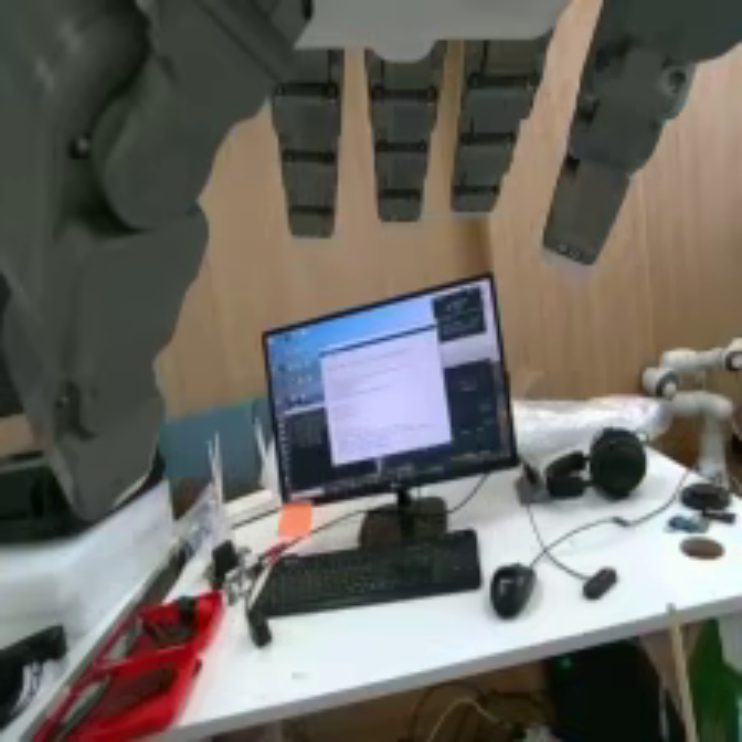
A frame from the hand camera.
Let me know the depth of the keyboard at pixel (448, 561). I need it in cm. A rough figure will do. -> 86 cm, roughly.
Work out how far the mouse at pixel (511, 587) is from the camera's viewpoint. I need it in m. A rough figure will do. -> 0.72 m or so.
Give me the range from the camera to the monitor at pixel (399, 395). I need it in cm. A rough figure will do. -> I'd estimate 102 cm.
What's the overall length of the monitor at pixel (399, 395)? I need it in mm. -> I'd put the monitor at pixel (399, 395) at 525 mm.
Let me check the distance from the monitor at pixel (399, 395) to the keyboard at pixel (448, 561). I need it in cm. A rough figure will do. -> About 29 cm, straight-line.
